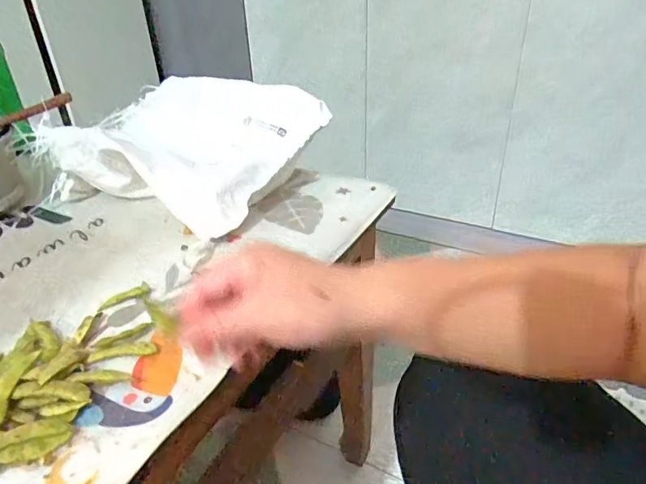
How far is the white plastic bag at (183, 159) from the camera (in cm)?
61.3
